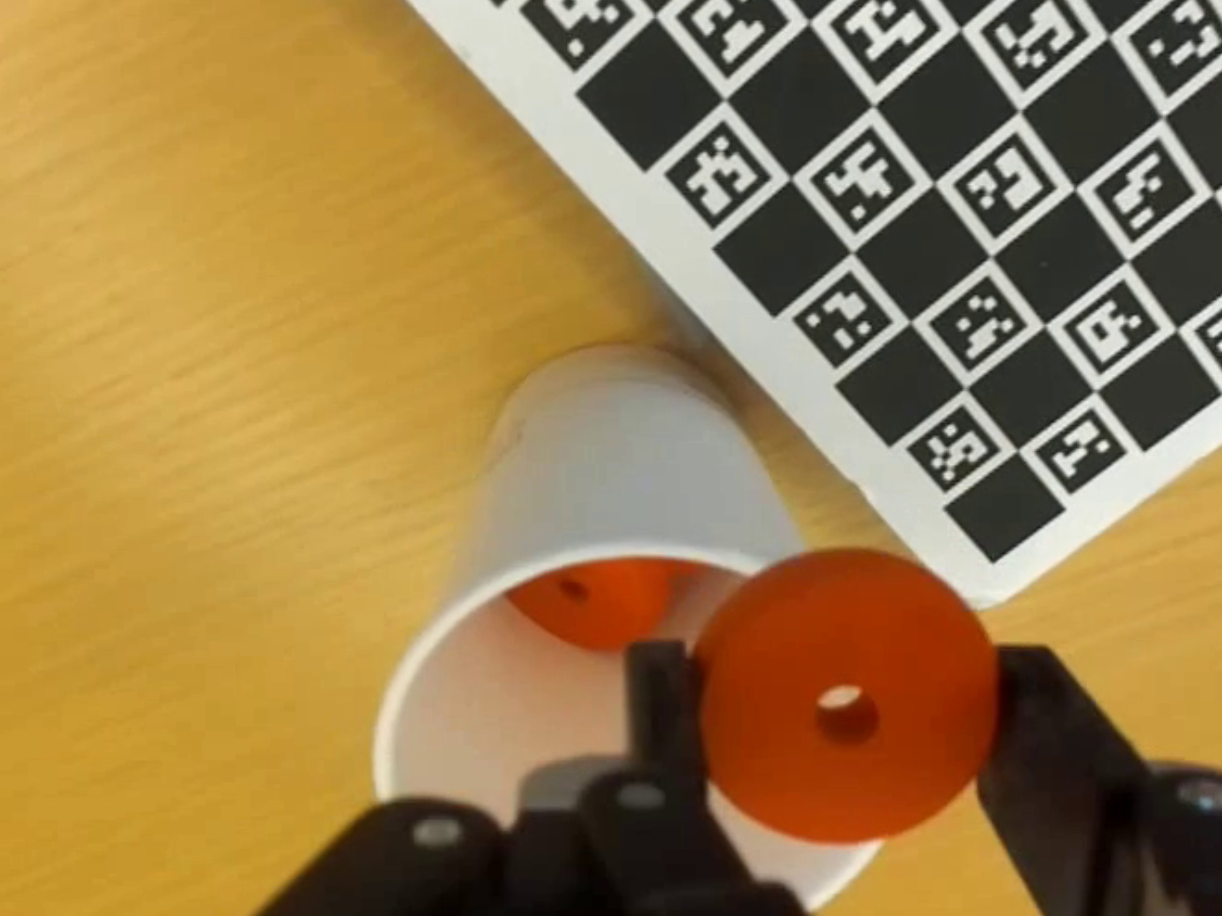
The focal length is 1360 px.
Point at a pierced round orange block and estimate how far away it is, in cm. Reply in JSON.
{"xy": [844, 655], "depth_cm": 15.6}
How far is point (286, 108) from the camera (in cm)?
27.1
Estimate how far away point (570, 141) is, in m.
0.26
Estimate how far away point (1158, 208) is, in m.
0.27
